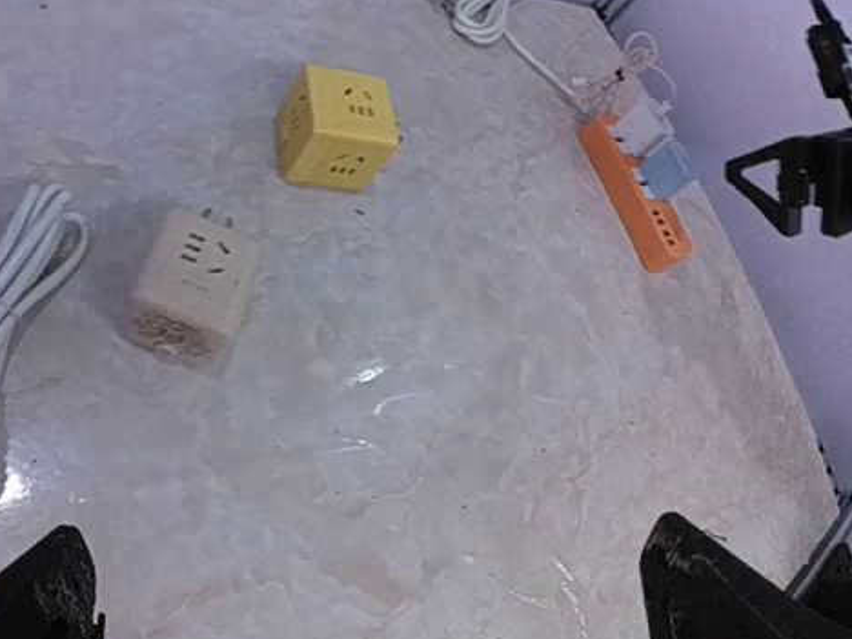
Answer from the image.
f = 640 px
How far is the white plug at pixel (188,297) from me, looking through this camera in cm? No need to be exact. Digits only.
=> 29
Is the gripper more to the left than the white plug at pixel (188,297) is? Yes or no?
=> no
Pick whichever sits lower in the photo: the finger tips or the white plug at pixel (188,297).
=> the finger tips
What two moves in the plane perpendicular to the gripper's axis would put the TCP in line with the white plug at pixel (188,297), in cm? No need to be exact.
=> 8 left; 6 down
